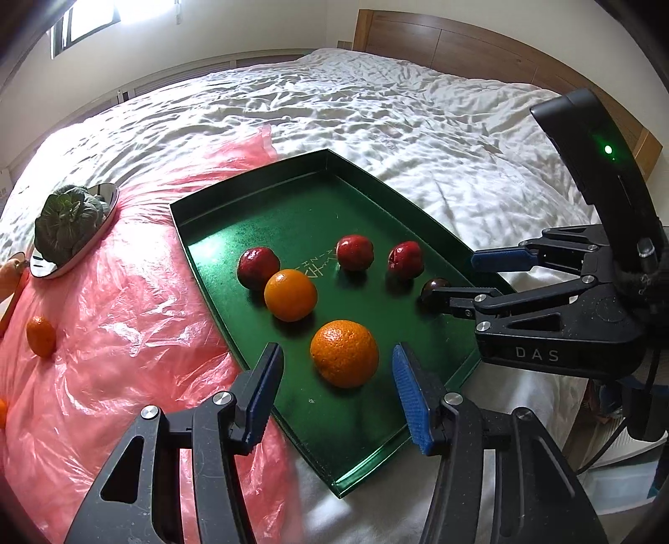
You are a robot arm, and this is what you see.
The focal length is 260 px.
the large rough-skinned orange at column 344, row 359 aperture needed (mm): 39
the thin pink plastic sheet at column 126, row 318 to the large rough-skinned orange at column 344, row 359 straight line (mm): 179
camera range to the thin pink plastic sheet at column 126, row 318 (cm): 16
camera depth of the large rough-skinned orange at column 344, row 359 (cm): 14
